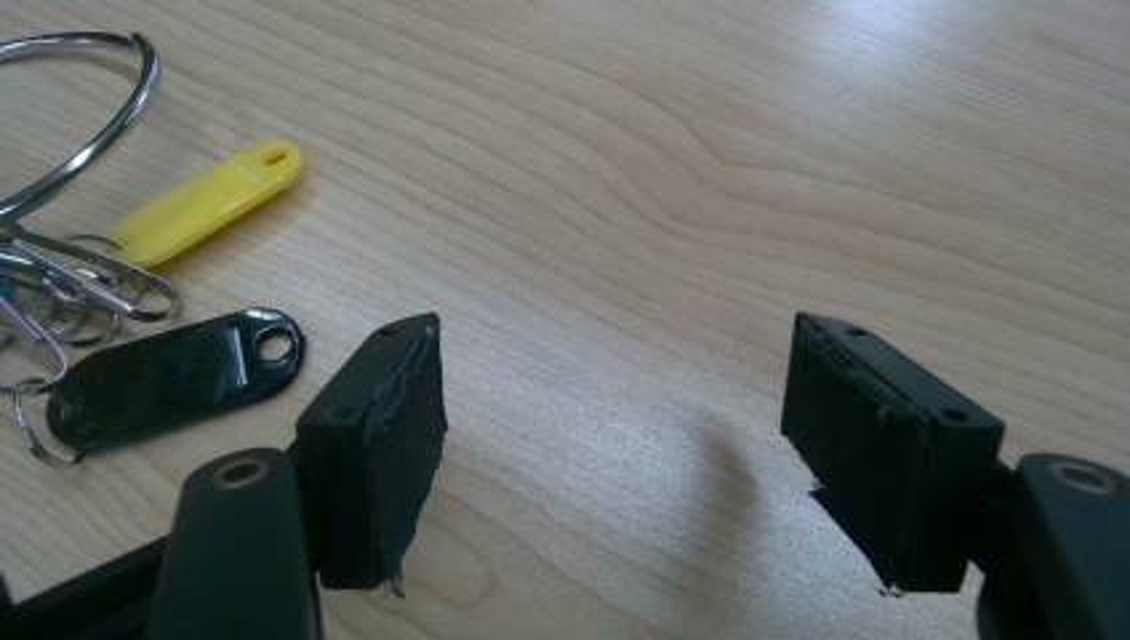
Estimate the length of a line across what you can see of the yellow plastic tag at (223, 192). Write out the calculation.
True span ~ 4.6 cm
Edge pixels: (119, 255), (300, 147)
Apparent span = sqrt((300 - 119)**2 + (255 - 147)**2) = 211 px
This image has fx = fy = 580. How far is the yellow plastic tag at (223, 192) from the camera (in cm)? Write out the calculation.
Distance from the camera = focal length * true span / apparent span = 580 * 4.6 / 211 = 12.6 cm
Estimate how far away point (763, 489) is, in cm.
11.6
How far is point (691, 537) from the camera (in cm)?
11.1
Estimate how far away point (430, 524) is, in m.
0.110
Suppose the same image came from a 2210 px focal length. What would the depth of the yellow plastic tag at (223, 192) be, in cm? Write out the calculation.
Distance from the camera = focal length * true span / apparent span = 2210 * 4.6 / 211 = 48.2 cm
